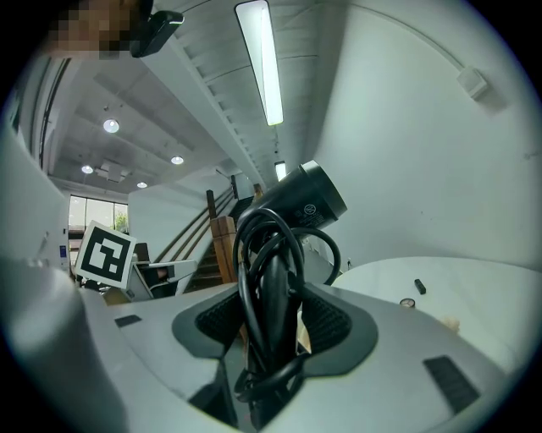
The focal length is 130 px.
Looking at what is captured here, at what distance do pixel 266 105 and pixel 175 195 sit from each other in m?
2.574

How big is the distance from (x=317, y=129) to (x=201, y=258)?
3.346 m

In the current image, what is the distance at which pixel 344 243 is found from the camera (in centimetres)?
174.2

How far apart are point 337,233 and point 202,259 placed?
283.5 centimetres

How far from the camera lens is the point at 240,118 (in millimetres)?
1501

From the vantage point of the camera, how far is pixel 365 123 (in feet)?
2.276

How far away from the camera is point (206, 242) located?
2.969m

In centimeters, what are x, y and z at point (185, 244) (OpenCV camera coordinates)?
(-179.2, 53.8, 234.3)

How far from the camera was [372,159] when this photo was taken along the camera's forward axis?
777 millimetres

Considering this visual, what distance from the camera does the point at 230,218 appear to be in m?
1.129

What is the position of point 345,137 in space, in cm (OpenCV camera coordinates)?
(71.4, -80.2, 103.3)

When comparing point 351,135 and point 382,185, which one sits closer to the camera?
point 382,185

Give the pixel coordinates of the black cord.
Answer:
[251,271]

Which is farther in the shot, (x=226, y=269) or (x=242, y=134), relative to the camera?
(x=242, y=134)

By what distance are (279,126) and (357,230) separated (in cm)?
190.7

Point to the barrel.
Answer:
(305, 202)

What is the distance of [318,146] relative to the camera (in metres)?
1.810

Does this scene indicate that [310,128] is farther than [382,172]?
Yes

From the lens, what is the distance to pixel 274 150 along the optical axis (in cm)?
244.0
